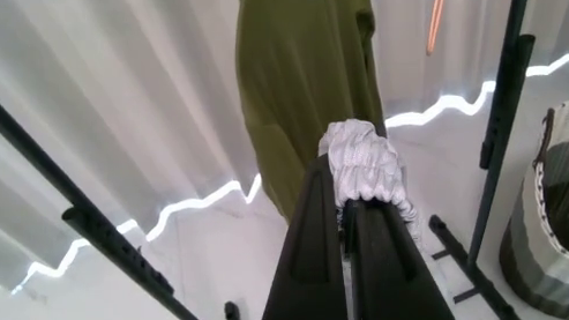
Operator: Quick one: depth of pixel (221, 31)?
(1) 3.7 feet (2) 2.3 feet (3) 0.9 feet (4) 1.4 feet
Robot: 1
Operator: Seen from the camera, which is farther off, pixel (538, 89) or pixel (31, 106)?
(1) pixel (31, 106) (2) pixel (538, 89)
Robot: 2
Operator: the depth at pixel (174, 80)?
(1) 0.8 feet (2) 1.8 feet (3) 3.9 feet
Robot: 3
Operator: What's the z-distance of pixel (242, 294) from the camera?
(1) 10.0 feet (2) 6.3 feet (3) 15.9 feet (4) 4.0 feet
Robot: 4
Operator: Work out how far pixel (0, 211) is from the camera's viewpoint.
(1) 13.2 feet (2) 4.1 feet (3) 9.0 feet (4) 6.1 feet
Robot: 2
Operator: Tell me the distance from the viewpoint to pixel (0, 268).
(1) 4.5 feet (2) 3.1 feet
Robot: 1
